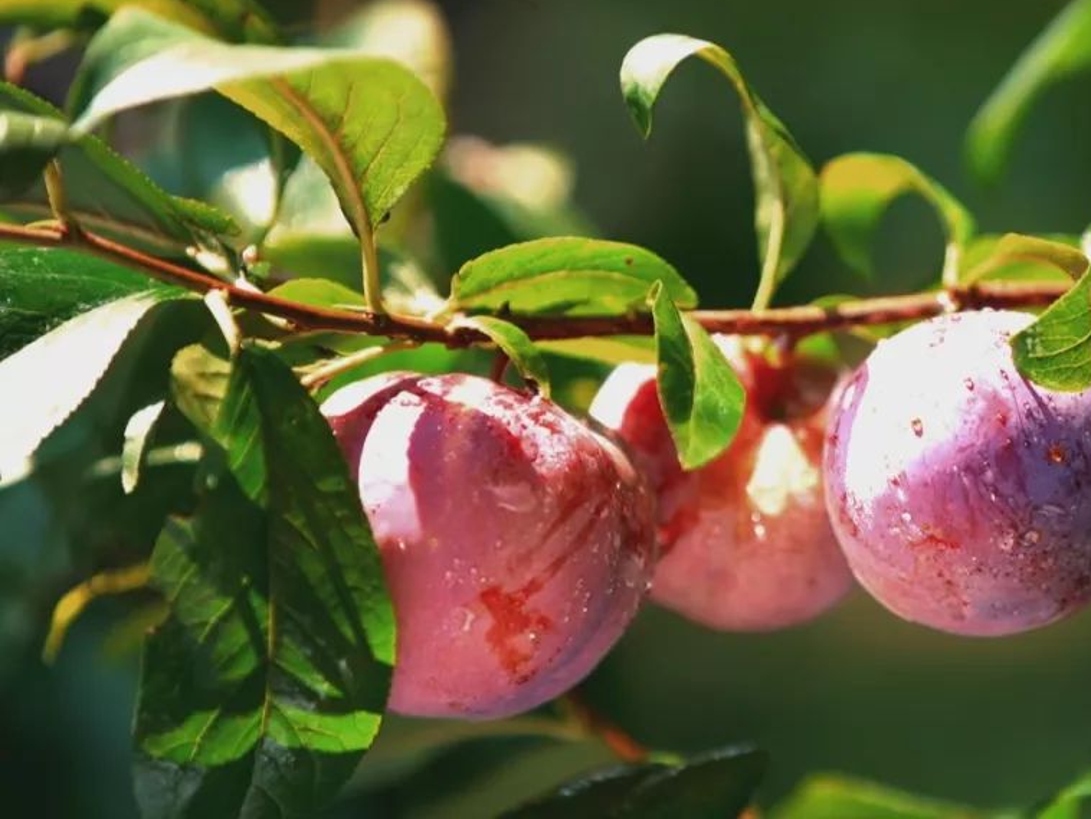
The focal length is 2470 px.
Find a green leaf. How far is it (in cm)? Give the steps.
Pixel: (282, 94)
Opposite edges: (89, 46), (438, 150)
Span in pixels = √((438 - 89)² + (150 - 46)²) = 364 px
Real span ≈ 4.4 cm
Distance = focal length × real span / span in pixels = 2470 × 4.4 / 364 = 29.9 cm
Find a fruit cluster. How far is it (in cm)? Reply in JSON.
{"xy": [950, 494], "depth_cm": 30.6}
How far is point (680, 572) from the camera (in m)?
0.353
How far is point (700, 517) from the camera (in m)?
0.350
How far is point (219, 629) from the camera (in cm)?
30.5
